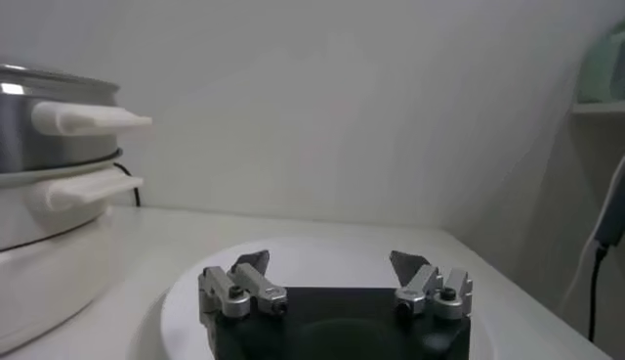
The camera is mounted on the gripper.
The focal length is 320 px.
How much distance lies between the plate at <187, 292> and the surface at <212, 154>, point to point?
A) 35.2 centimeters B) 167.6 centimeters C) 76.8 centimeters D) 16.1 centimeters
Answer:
A)
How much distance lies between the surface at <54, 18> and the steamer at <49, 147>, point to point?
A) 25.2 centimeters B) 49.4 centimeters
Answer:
B)
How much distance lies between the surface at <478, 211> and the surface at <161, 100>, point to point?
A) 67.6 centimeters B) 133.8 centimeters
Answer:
A)
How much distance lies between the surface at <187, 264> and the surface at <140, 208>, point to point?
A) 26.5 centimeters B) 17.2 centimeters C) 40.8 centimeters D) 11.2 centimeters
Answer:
A)
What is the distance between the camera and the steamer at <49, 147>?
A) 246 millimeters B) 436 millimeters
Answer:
A)
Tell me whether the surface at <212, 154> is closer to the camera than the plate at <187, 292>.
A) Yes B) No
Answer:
B)
